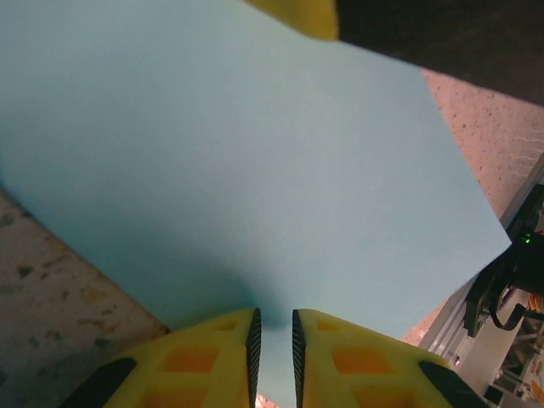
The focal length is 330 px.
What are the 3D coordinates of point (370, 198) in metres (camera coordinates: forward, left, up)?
(0.122, -0.036, 0.002)

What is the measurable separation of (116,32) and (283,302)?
3.33 inches

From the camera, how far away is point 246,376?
0.067 m

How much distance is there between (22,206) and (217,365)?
0.044 metres

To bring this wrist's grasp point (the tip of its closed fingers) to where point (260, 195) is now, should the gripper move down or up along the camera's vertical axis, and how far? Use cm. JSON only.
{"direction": "up", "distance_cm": 3.6}

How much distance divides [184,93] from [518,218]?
405 millimetres

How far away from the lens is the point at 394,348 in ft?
0.221

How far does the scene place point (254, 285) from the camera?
9.6cm

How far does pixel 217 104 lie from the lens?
0.072 meters

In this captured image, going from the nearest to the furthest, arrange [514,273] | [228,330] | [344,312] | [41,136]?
[41,136] < [228,330] < [344,312] < [514,273]

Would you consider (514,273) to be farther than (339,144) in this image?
Yes

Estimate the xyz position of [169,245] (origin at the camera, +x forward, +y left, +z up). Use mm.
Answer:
(74, 23, -9)

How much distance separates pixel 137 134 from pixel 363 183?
79 mm

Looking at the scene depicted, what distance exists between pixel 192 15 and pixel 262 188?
4.2 cm

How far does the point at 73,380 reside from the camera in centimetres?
6.8

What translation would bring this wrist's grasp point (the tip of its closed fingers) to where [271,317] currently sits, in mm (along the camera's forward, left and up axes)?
(11, 1, -2)

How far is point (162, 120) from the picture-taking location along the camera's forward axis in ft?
0.212

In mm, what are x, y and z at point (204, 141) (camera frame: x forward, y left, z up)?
(72, 15, 14)

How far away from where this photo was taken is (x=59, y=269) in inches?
2.36

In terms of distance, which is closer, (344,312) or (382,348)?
(382,348)

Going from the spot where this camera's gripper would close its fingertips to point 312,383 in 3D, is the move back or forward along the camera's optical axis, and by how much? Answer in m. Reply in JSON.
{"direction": "back", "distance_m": 0.032}

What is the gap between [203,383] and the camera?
57mm

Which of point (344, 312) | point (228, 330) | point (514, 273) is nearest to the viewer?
point (228, 330)

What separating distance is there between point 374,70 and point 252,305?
3.24 inches

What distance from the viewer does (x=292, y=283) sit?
10.7 cm

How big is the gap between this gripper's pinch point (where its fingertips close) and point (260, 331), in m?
0.005

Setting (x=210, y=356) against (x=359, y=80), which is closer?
(x=210, y=356)
